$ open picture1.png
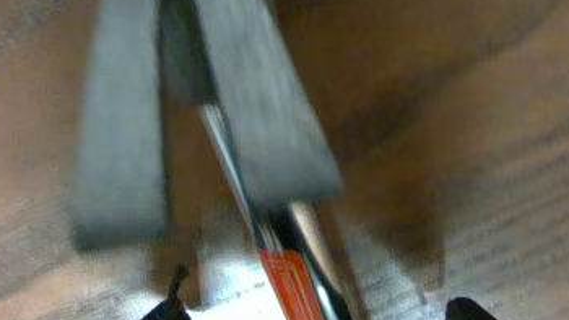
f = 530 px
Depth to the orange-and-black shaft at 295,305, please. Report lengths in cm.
roughly 9.7 cm
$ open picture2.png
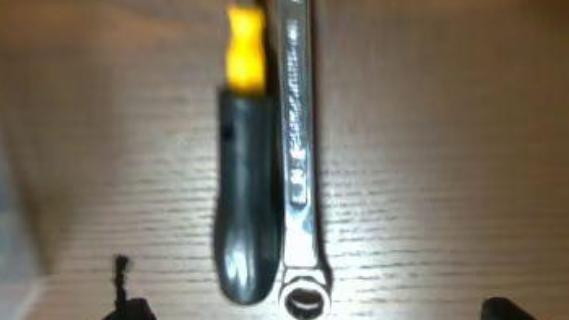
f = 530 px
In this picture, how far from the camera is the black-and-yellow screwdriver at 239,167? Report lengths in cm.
roughly 16.2 cm
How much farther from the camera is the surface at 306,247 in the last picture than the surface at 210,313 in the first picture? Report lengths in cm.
7.1 cm
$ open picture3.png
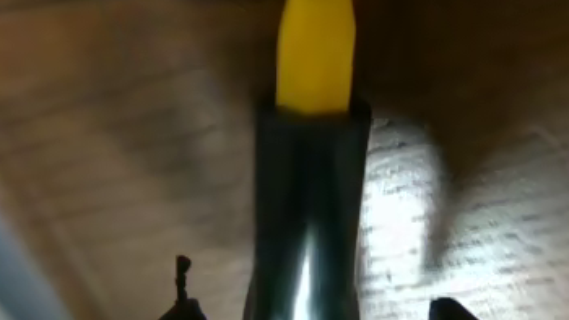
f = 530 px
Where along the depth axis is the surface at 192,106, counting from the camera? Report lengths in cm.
roughly 9.4 cm
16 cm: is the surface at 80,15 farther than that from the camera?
no
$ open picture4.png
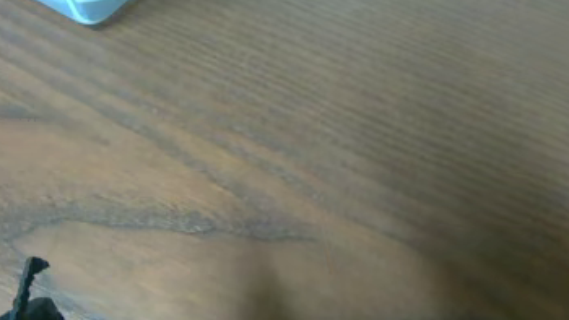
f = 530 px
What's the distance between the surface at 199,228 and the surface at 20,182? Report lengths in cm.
roughly 6.9 cm
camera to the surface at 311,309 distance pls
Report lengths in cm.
roughly 18.4 cm
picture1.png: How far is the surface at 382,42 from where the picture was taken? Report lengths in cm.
roughly 9.1 cm
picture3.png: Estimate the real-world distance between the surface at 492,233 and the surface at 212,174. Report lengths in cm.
roughly 5.3 cm
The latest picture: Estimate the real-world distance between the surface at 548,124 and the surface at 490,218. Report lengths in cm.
roughly 5.8 cm
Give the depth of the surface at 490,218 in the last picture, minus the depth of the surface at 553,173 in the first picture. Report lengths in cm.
10.8 cm
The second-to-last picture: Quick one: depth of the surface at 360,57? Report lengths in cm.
roughly 8.4 cm
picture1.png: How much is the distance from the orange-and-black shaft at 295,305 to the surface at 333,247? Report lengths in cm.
roughly 1.4 cm
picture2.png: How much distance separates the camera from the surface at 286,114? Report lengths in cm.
roughly 16.2 cm
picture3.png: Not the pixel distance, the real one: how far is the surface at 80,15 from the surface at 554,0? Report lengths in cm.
roughly 7.6 cm
